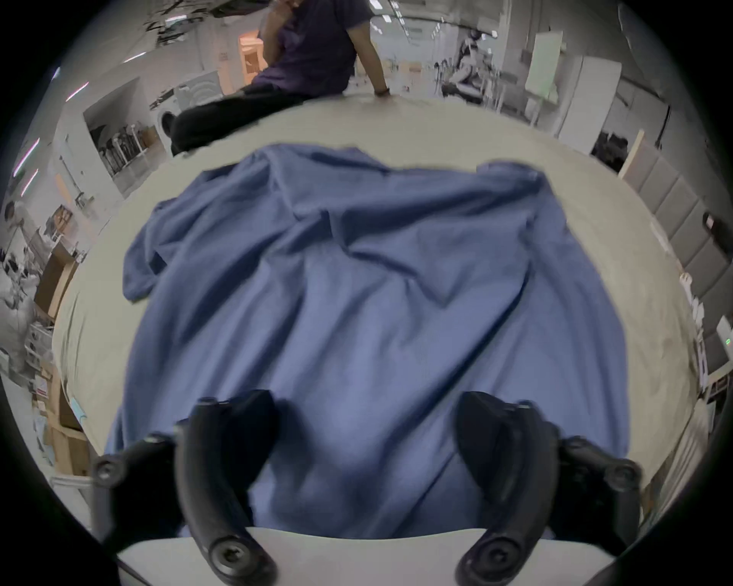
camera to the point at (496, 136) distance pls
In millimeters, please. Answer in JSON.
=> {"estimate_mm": 314}
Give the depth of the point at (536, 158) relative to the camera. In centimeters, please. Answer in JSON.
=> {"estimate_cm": 27.2}
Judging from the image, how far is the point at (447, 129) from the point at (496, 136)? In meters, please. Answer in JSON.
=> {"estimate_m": 0.112}
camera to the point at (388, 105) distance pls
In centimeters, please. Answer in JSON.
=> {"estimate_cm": 43.9}
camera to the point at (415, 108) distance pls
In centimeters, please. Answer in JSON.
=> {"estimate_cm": 41.1}
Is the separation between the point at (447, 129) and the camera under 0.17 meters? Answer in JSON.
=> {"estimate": false}
